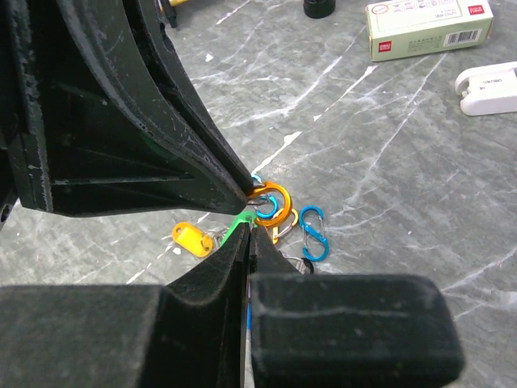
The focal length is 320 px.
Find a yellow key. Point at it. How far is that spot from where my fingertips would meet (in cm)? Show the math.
Where the fingertips would meet: at (257, 227), depth ≈ 14.9 cm
Yellow key: at (198, 242), depth ≈ 30.7 cm
Forward = object depth - fingertip depth = 30.7 - 14.9 = 15.8 cm
Right of the fingertips ≈ -6.1 cm
Down from the fingertips ≈ 3.2 cm
Straight-line distance = sqrt(forward^2 + right^2 + down^2) = sqrt(15.8^2 + (-6.1)^2 + 3.2^2) = 17.2 cm
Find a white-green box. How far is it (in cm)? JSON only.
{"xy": [408, 27], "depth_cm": 32.1}
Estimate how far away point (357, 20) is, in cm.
39.1
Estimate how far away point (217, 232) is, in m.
0.311
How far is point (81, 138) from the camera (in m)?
0.110
